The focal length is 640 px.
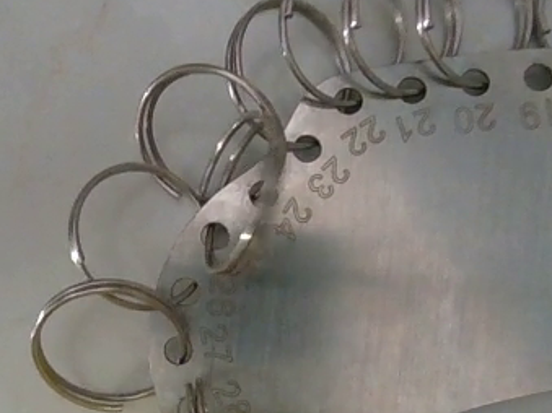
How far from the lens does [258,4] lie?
0.11 meters

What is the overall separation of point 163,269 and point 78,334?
0.69 inches

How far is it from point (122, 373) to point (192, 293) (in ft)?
0.06

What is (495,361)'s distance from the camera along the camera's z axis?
0.10m

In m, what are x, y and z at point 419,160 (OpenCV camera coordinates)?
(0.023, -0.007, 0.107)

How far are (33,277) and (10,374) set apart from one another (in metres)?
0.02

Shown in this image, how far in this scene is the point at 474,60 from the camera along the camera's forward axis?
0.11 metres

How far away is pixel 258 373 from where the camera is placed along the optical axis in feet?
0.33

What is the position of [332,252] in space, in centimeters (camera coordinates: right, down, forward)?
(0.9, 0.8, 10.4)

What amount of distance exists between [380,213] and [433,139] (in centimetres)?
1.5

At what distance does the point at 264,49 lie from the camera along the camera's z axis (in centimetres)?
11.0

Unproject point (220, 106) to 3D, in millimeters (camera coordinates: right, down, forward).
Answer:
(-9, -16, 107)

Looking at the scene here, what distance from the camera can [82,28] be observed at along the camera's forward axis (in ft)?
0.36

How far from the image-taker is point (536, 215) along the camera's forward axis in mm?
106

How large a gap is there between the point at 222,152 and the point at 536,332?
0.186 ft

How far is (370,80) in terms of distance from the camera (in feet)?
0.35

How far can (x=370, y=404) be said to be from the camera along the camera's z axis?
0.329 feet

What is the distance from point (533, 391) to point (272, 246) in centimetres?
4.6
